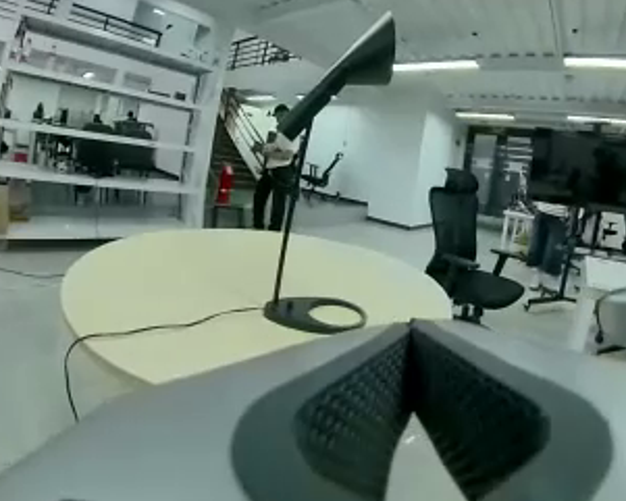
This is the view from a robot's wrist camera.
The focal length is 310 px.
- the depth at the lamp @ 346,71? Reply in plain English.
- In camera coordinates, the lamp @ 346,71 has a depth of 0.54 metres.
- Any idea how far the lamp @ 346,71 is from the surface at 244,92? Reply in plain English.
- The actual distance between the lamp @ 346,71 and the surface at 244,92 is close to 6.85 metres.
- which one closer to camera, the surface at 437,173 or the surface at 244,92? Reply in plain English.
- Of the two, the surface at 437,173 and the surface at 244,92, the one nearest the camera is the surface at 437,173.
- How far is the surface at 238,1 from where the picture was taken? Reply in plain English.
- From where the picture was taken, the surface at 238,1 is about 3.14 metres away.
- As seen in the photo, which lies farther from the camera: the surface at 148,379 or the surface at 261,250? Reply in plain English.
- Of the surface at 148,379 and the surface at 261,250, the camera is farther from the surface at 261,250.
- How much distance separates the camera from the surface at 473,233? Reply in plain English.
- The estimated depth of the surface at 473,233 from the camera is 2.06 metres.
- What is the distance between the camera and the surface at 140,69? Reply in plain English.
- As far as I can tell, the surface at 140,69 is 7.01 metres from the camera.
